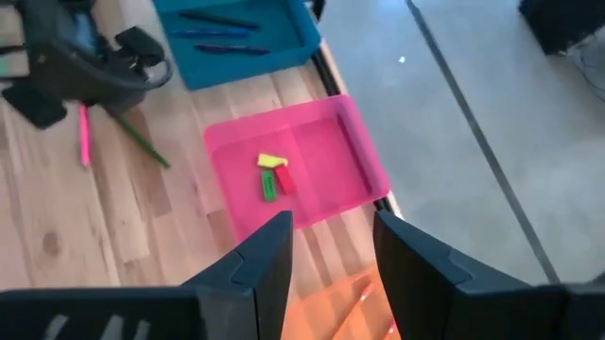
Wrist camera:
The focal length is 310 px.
pixel 39,215 vs pixel 278,323 nearer ... Pixel 278,323
closer: pixel 218,97 or pixel 582,212 ... Pixel 218,97
depth reading for pixel 548,181 ... 1.92 m
depth offset pixel 533,105 relative to pixel 401,158 ... 0.42 m
